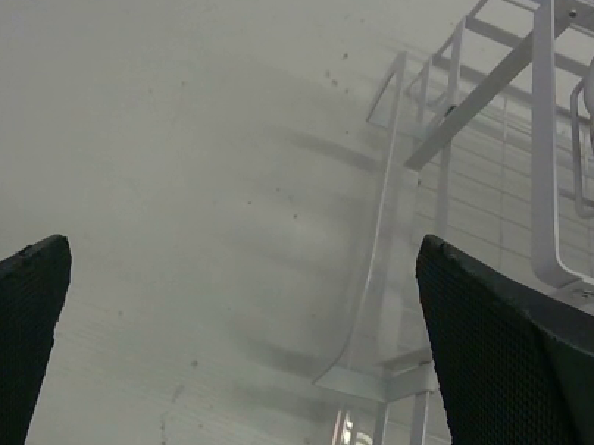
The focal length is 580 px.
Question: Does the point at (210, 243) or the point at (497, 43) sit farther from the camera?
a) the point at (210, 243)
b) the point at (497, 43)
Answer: b)

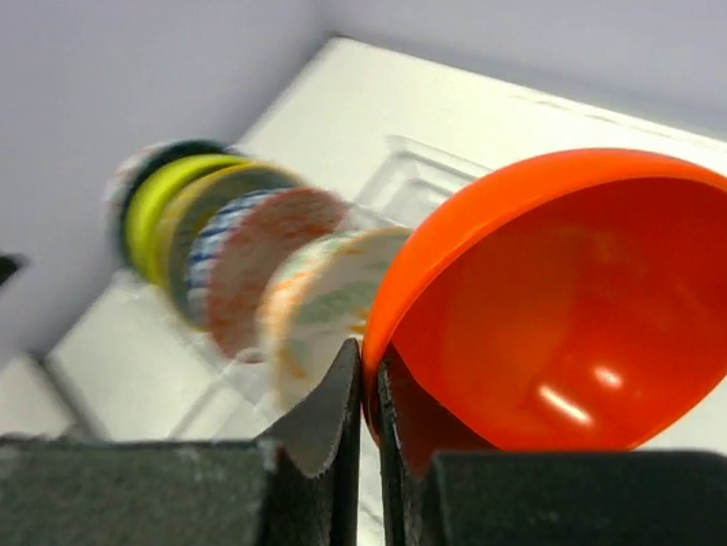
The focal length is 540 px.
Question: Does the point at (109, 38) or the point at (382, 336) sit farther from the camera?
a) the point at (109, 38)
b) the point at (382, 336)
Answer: a)

